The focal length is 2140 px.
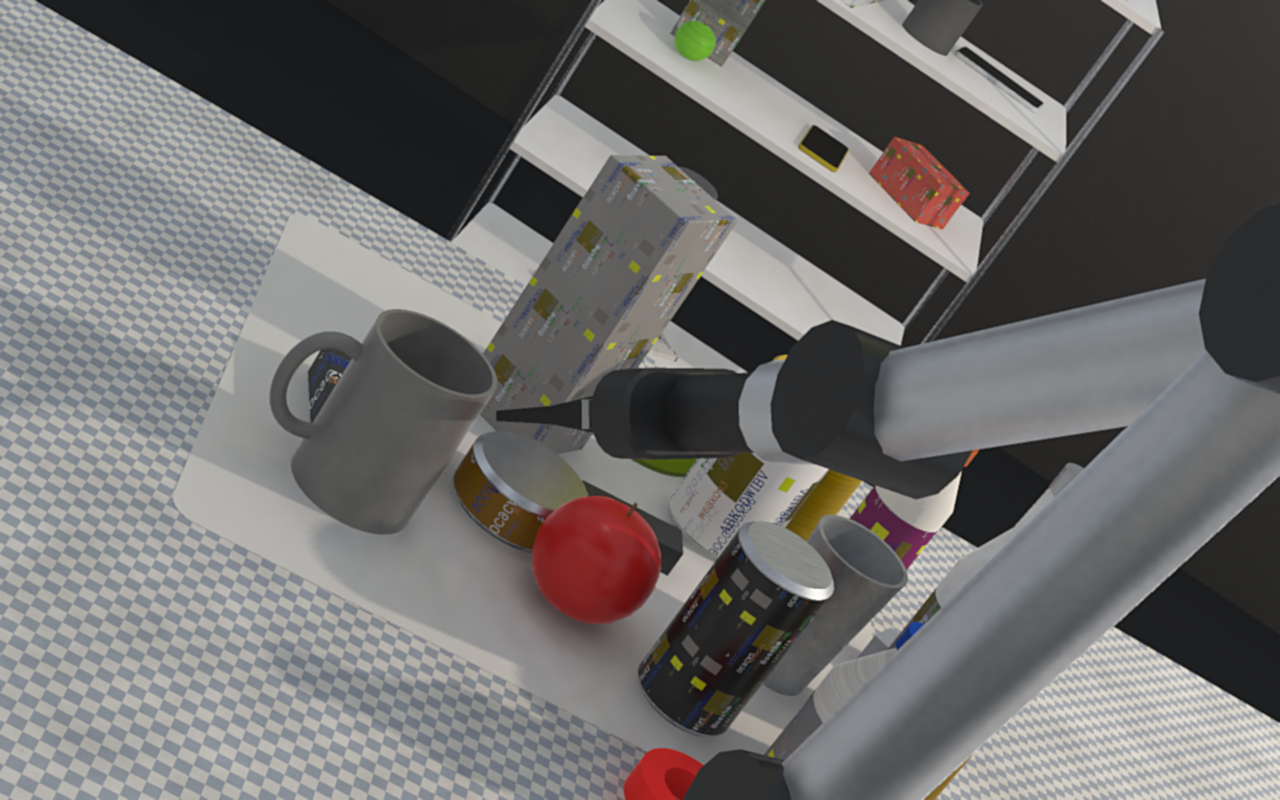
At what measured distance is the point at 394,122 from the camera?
170.68 inches

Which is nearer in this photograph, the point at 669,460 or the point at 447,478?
the point at 447,478

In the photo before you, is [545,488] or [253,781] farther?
[545,488]

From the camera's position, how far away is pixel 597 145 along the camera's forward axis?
11.298ft

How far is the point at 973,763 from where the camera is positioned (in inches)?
56.79

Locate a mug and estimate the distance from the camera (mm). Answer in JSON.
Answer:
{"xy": [385, 417], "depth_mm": 1218}

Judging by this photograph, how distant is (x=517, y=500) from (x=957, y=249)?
2043mm

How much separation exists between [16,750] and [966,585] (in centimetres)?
42.7

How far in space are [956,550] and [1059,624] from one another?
0.889 meters

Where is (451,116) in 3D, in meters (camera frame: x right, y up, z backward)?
(-0.400, 0.602, -4.538)

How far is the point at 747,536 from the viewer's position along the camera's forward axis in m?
1.239

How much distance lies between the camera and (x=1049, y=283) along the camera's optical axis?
461.0 centimetres

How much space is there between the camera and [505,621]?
4.135 ft

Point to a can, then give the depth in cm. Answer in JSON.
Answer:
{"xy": [513, 486], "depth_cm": 132.1}

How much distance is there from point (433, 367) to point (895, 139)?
2106 mm

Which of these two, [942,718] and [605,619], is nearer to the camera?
[942,718]

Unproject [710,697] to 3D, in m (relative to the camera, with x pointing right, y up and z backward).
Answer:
(0.041, -0.175, -1.256)

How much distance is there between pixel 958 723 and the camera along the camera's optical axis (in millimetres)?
867

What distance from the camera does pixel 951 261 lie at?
319.0 cm
